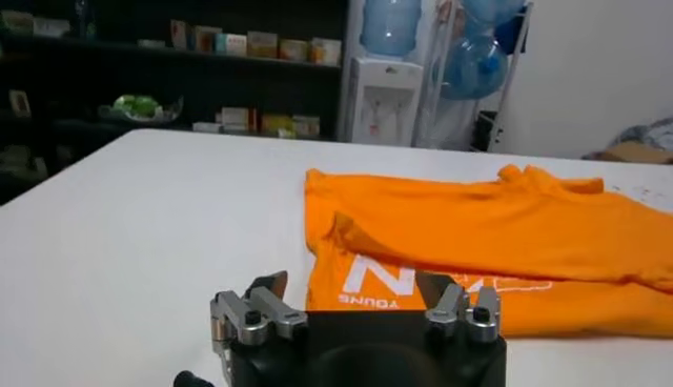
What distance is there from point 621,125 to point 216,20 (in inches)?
93.30

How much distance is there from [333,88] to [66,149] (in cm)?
149.2

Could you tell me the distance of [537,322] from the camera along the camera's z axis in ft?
0.90

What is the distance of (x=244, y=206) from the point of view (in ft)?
1.35

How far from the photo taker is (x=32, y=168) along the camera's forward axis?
184.1 cm

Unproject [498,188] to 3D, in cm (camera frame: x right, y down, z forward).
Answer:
(24.3, -1.6, 51.7)

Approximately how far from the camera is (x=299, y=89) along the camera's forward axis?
1859mm

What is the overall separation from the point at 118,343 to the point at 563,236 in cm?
46.1

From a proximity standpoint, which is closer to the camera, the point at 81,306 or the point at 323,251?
the point at 81,306

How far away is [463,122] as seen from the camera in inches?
78.55

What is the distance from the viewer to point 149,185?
44.0 centimetres

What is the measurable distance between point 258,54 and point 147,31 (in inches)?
22.99

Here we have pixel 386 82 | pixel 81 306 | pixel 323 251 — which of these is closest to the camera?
pixel 81 306

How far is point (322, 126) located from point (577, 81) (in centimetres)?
145.4

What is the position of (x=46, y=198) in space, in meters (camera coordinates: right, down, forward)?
(-0.326, -0.001, 0.386)

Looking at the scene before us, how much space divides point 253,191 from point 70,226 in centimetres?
19.4

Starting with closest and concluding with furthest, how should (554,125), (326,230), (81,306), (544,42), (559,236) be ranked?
1. (81,306)
2. (326,230)
3. (559,236)
4. (544,42)
5. (554,125)

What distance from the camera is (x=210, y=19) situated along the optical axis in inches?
67.84

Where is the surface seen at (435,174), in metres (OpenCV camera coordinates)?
(0.163, -0.041, 0.569)

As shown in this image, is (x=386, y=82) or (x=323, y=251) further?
(x=386, y=82)

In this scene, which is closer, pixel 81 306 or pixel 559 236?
pixel 81 306

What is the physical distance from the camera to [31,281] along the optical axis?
27.2cm

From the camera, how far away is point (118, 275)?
287mm
